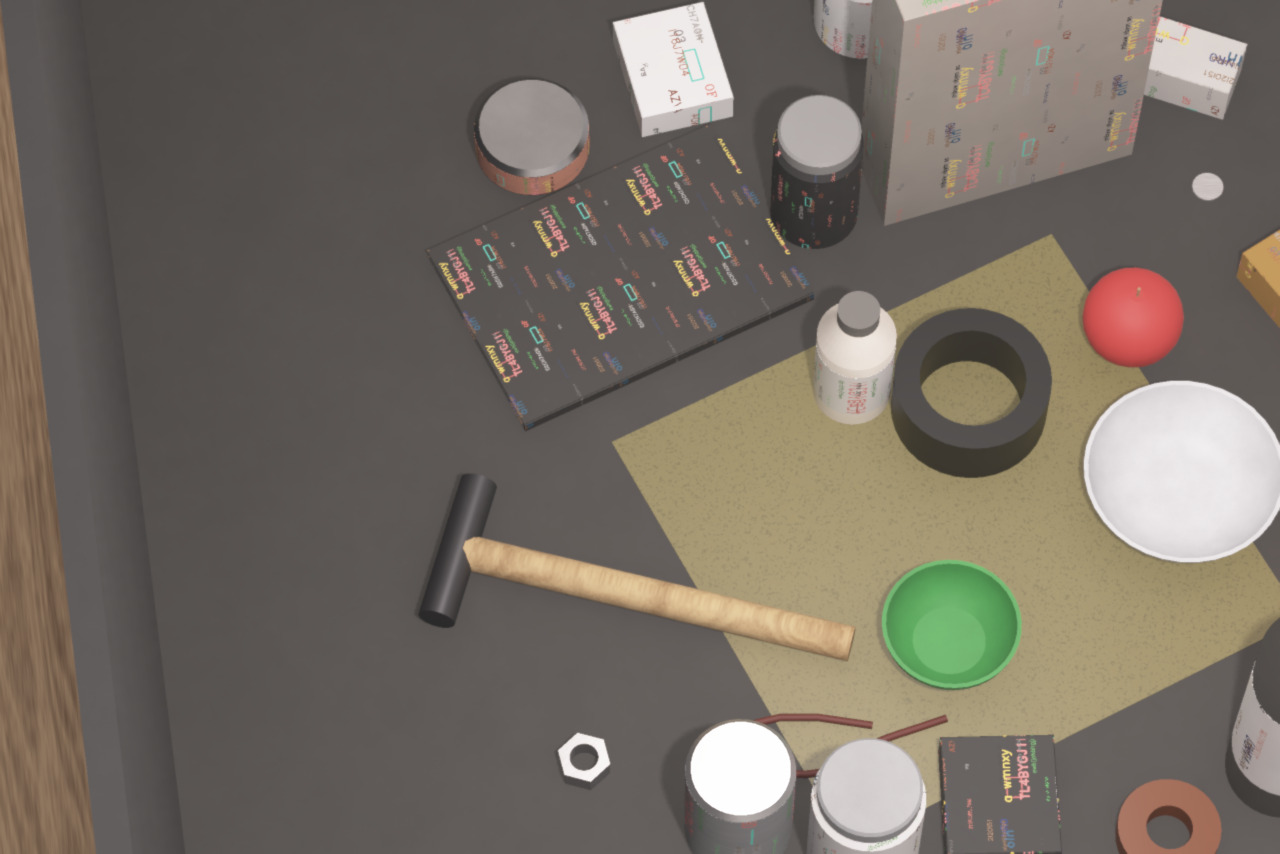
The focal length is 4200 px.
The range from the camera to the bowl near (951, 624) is 2.95 meters.
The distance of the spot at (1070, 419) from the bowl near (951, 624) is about 0.19 meters.
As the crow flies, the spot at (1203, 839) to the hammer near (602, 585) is 0.45 meters.
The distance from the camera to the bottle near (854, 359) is 2.95 meters.
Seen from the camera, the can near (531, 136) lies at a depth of 3.10 meters.
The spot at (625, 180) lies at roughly 3.11 meters from the camera.
